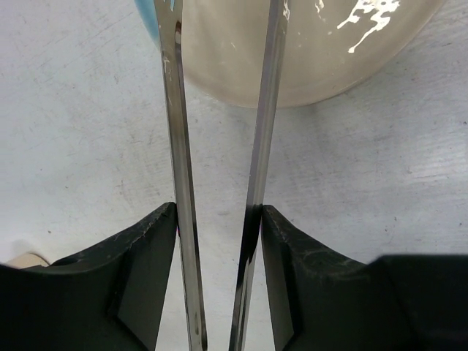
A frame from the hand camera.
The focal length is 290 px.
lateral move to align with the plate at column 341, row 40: 0.070 m right
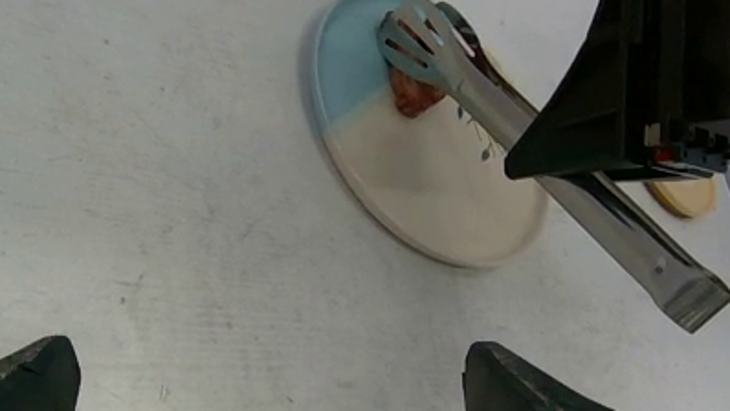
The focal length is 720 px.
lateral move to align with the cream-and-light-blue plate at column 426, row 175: 0.089 m right
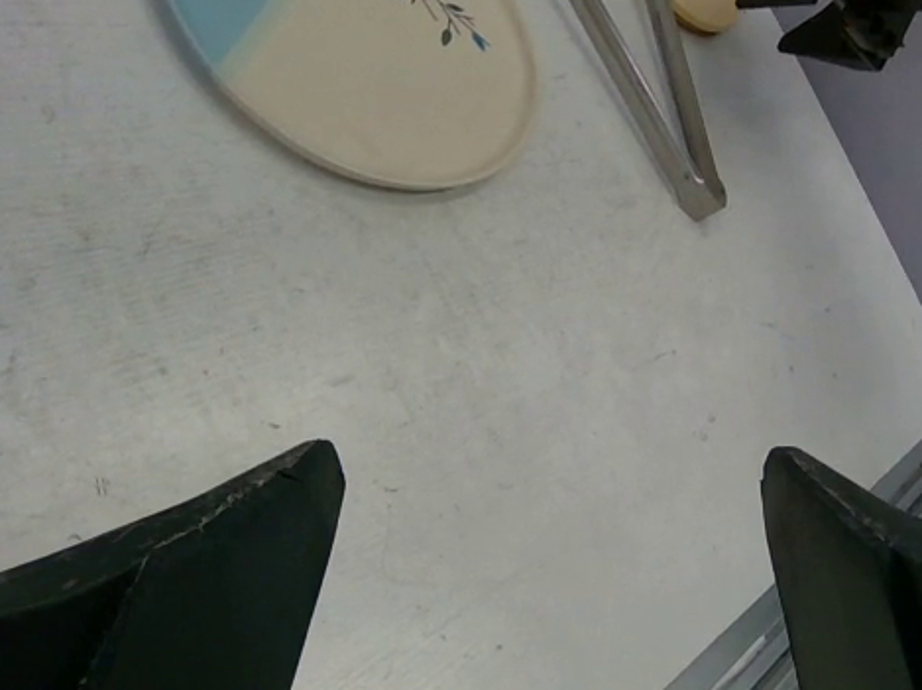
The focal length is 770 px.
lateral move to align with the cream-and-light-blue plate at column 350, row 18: 0.114 m left
